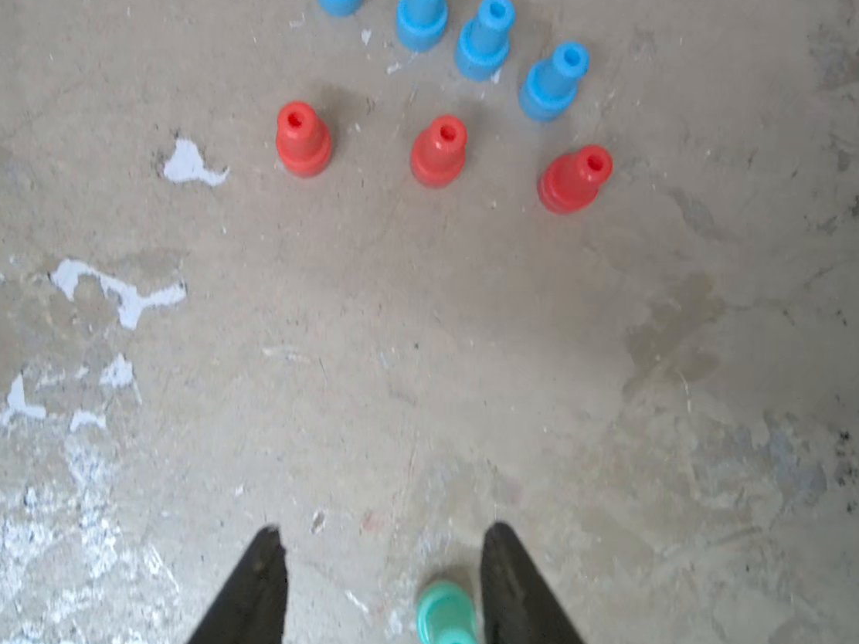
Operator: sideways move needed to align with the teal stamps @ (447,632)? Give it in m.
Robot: 0.025 m right.
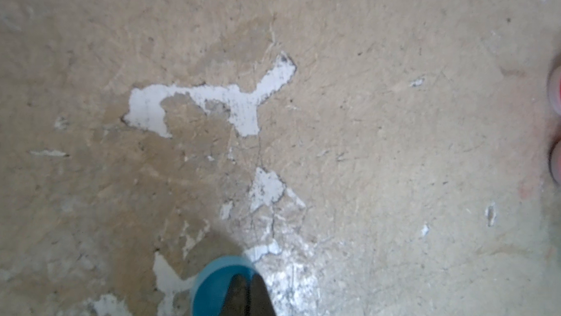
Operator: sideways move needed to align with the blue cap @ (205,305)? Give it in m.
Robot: 0.014 m left.
